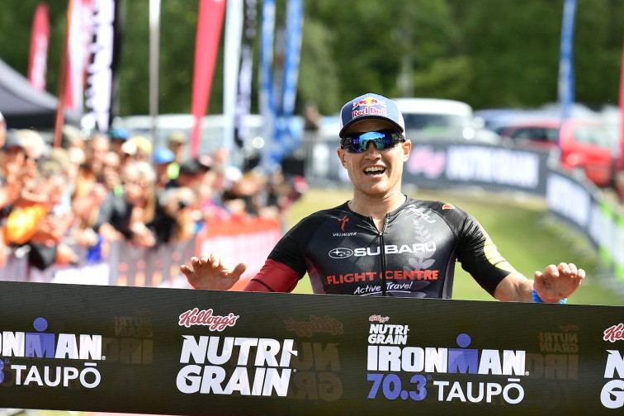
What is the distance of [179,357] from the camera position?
10706 millimetres

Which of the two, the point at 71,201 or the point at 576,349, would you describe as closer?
the point at 576,349

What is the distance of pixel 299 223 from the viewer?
10817 millimetres

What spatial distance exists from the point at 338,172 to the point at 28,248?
52.6 meters

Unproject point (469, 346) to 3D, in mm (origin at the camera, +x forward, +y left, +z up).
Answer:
(10579, -575, -506)

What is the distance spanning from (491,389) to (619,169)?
186 feet

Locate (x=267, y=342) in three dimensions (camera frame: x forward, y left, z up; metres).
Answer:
(10.64, 0.16, -0.49)

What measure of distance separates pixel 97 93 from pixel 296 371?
21103 millimetres

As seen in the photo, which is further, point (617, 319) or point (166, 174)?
point (166, 174)

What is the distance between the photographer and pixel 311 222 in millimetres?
10777

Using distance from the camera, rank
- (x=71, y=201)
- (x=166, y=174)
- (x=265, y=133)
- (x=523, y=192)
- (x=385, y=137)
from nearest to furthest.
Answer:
(x=385, y=137) → (x=71, y=201) → (x=166, y=174) → (x=265, y=133) → (x=523, y=192)

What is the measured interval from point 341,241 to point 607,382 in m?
1.11

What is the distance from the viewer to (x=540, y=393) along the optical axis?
10.6m

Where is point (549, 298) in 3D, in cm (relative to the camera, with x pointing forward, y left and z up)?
(1035, -85, -32)

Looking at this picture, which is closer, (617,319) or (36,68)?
(617,319)

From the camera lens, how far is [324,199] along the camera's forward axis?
231ft

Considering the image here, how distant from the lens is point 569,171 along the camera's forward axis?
6330 centimetres

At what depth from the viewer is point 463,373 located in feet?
34.7

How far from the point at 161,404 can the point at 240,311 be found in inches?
18.3

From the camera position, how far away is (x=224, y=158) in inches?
1847

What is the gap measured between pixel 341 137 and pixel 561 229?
50590mm

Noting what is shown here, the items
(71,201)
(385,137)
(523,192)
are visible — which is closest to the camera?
(385,137)

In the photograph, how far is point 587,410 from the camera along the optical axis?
1064cm
